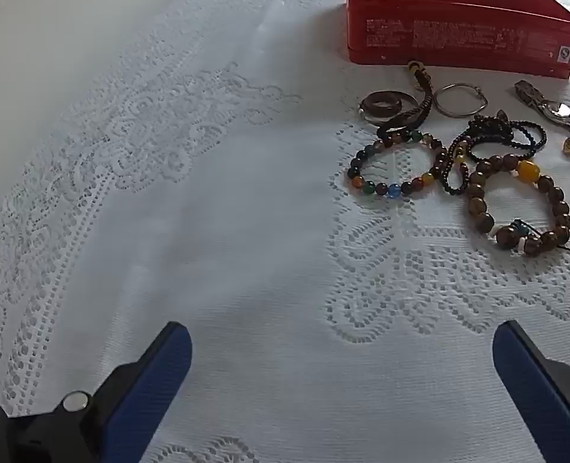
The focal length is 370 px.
camera range to the point at <208, 6> (mm)	534
the point at <473, 405> / the point at <511, 91> distance (mm)	275
distance between the point at <562, 92> and the point at <513, 462> (mm)	329
